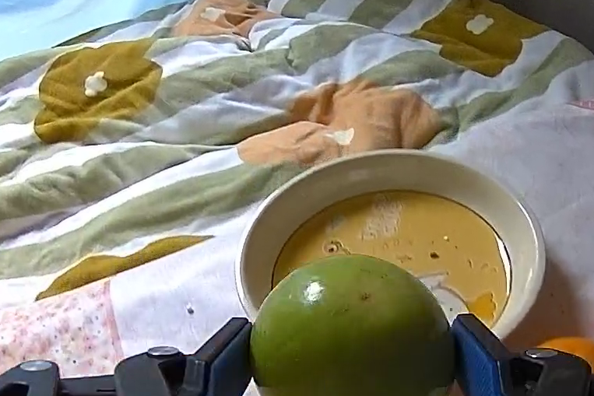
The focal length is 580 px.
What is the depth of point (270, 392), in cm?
12.9
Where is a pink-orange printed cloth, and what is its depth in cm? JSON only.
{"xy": [71, 330], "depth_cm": 38.3}
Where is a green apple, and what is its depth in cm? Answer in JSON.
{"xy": [352, 344], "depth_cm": 12.1}
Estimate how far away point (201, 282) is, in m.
0.410
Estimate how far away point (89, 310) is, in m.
0.398
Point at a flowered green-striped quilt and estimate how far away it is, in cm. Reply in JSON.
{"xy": [27, 179], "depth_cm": 80.1}
